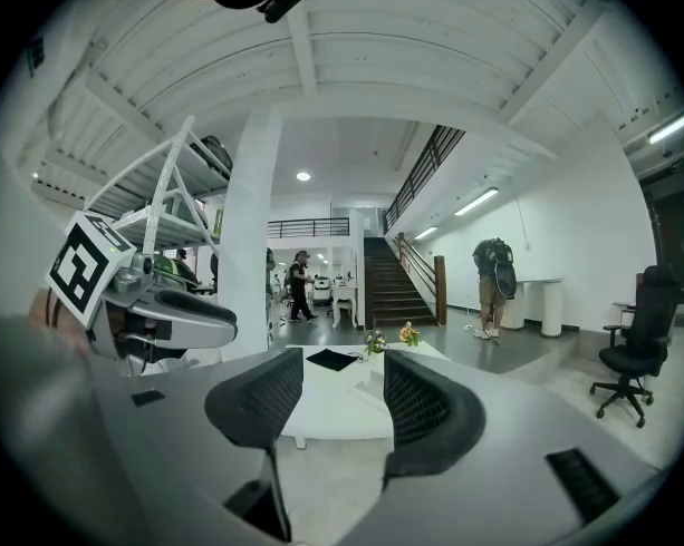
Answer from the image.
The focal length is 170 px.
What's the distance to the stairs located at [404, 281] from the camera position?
The distance between the lens and the stairs located at [404, 281] is 396.9 cm.
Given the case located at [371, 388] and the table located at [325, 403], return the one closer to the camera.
Comparing how far the case located at [371, 388] and the table located at [325, 403] are from the camera, the nearer is the table.
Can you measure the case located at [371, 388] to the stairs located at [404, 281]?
The real-world distance between the case located at [371, 388] and the stairs located at [404, 281] is approximately 375.9 cm.
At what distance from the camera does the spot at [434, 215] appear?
The distance from the camera to the spot at [434, 215] is 391.5 cm.
